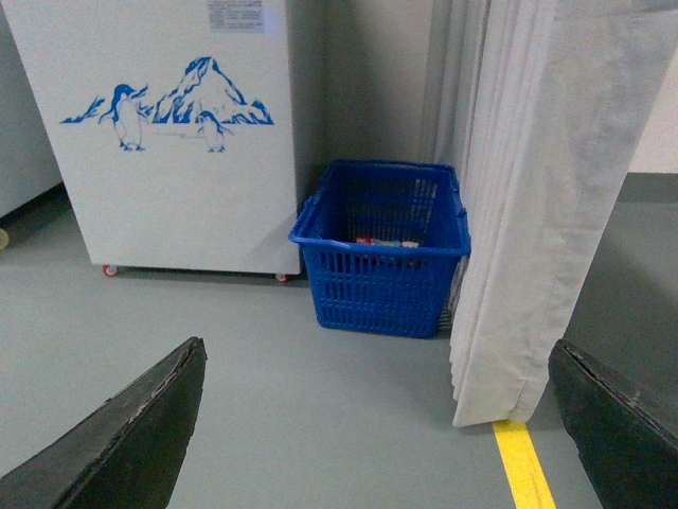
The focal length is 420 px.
(1) Distance between point column 507, row 73 and point column 593, row 238 please
Use m.
Solution: 0.229 m
(2) How far away from the viewer does point column 281, row 45 sit in m?
Solution: 0.718 m
(3) what is distance between point column 400, row 205 and point column 231, row 30
Use m.
Solution: 0.586 m
(4) Report the depth value at point column 148, row 386. Use m.
Solution: 0.079 m
(5) distance camera point column 507, row 73
Use m.
Solution: 0.528 m
